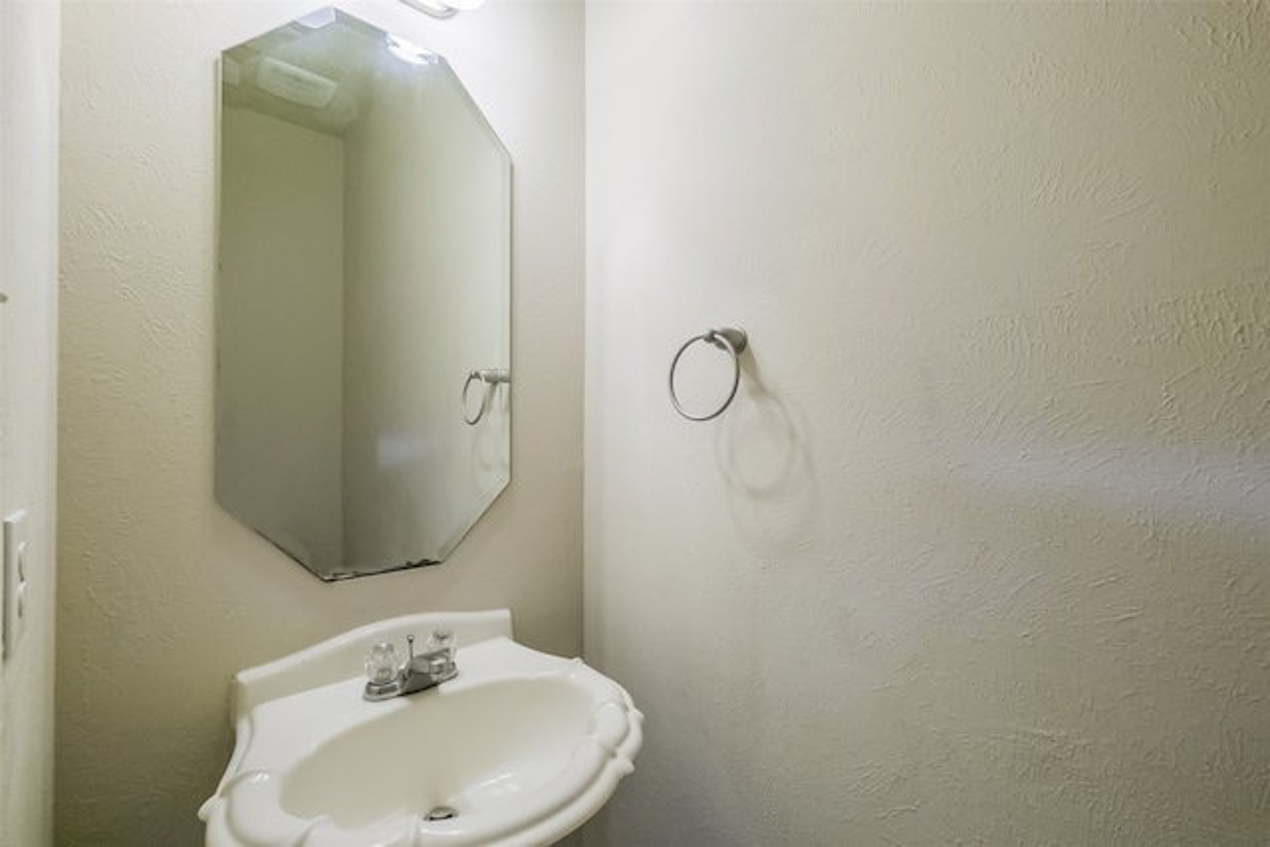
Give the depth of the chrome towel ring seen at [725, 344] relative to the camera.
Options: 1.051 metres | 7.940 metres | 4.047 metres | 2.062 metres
1.051 metres
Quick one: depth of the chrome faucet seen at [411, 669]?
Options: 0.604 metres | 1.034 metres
1.034 metres
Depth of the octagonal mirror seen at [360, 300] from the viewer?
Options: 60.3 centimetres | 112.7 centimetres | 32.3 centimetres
112.7 centimetres
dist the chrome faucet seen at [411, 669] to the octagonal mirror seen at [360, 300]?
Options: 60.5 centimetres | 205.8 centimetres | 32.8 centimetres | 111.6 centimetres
60.5 centimetres
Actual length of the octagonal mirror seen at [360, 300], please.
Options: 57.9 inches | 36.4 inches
36.4 inches
